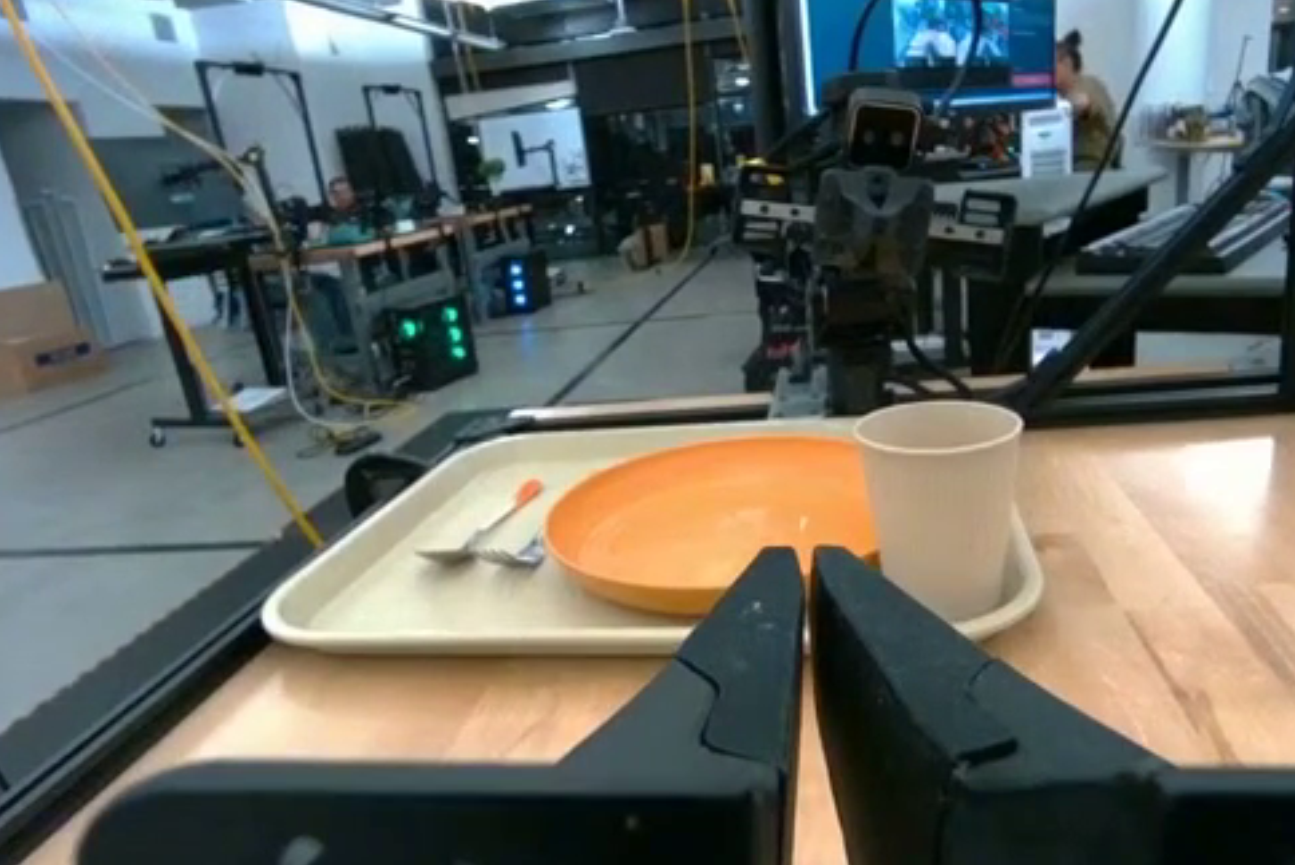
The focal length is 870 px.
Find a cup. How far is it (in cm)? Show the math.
Location: (961, 472)
Opposite edges: (873, 512), (1010, 512)
Size in the image = 1010 - 873 = 137 px
Physical size: about 6.8 cm
Distance from the camera = focal length * physical size / size in the image = 870 * 6.8 / 137 = 43.2 cm
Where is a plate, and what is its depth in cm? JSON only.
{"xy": [664, 526], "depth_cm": 60.9}
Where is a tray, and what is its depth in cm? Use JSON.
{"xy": [367, 601], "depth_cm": 56.1}
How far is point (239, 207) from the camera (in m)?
4.59
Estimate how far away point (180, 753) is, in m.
0.43
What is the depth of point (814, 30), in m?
1.00
